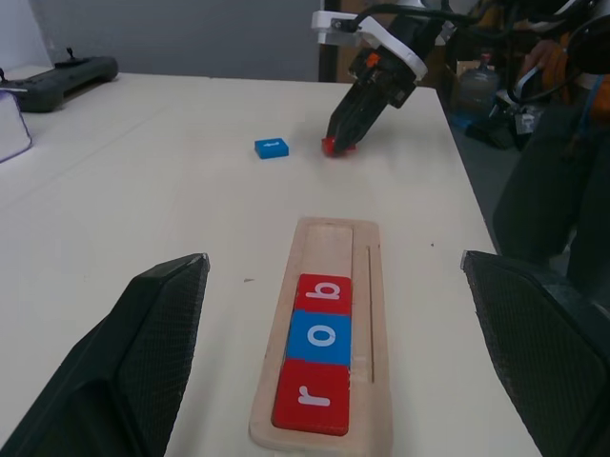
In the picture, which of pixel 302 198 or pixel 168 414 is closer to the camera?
pixel 168 414

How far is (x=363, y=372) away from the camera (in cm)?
18.1

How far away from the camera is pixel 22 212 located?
301 millimetres

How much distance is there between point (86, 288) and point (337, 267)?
0.516 ft

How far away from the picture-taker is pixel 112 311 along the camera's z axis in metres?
0.068

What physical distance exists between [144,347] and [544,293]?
74 millimetres

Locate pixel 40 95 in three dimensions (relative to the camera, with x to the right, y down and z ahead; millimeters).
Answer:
(-335, -172, 467)

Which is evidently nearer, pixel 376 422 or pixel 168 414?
pixel 168 414

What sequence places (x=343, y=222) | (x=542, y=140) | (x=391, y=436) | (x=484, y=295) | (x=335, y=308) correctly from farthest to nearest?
(x=542, y=140), (x=343, y=222), (x=335, y=308), (x=391, y=436), (x=484, y=295)

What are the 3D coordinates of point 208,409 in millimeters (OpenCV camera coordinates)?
(-45, 83, 171)

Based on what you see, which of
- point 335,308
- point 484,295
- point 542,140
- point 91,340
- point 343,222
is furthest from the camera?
point 542,140

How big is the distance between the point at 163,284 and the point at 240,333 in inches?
5.48

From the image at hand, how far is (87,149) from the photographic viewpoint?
15.84 inches

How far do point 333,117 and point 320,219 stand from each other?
0.132m

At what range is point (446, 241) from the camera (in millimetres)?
281

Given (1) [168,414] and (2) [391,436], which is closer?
(1) [168,414]

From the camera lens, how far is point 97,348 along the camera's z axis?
0.061 metres

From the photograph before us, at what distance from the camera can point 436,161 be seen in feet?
1.279

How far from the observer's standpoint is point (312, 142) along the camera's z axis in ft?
1.386

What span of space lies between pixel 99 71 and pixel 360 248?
0.558m

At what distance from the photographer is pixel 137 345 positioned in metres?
0.063

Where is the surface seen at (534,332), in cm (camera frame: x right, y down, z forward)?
(4.4, 2.0, 7.2)

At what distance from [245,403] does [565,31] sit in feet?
1.239
